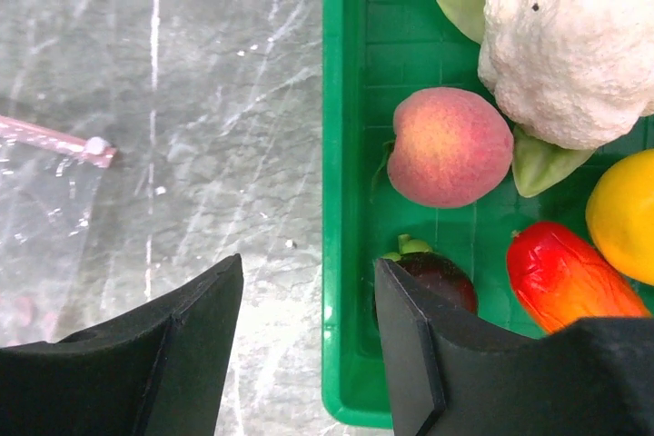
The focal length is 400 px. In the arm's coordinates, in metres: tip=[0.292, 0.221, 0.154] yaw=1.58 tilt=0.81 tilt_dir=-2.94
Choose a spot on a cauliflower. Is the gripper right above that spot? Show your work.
Cauliflower: pixel (590, 63)
Where the gripper would land: (342, 237)
Error right in the picture ≈ 0.120 m
Error up in the picture ≈ 0.087 m
Picture right, in the arm's axes = (cos(yaw), sin(yaw)) = (cos(1.58), sin(1.58)) = (-0.009, 1.000)
Picture up, in the arm's axes = (-sin(yaw), cos(yaw)) = (-1.000, -0.009)
Move = error right * picture right + error up * picture up = 0.120 * (-0.009, 1.000) + 0.087 * (-1.000, -0.009) = (-0.088, 0.119) m
Target = tip + move = (0.292, 0.221) + (-0.088, 0.119) = (0.204, 0.340) m
Distance to move = sqrt((-0.088)^2 + 0.119^2) = 0.148 m
Lined up (within 0.02 m)? 0.148 >= 0.02, so no
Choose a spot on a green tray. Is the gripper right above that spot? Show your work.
Green tray: pixel (398, 52)
Where the gripper would land: (342, 237)
Error right in the picture ≈ 0.029 m
Error up in the picture ≈ 0.121 m
Picture right, in the arm's axes = (cos(yaw), sin(yaw)) = (cos(1.58), sin(1.58)) = (-0.009, 1.000)
Picture up, in the arm's axes = (-sin(yaw), cos(yaw)) = (-1.000, -0.009)
Move = error right * picture right + error up * picture up = 0.029 * (-0.009, 1.000) + 0.121 * (-1.000, -0.009) = (-0.121, 0.028) m
Target = tip + move = (0.292, 0.221) + (-0.121, 0.028) = (0.171, 0.249) m
Distance to move = sqrt((-0.121)^2 + 0.028^2) = 0.124 m
Lined up (within 0.02 m)? 0.124 >= 0.02, so no
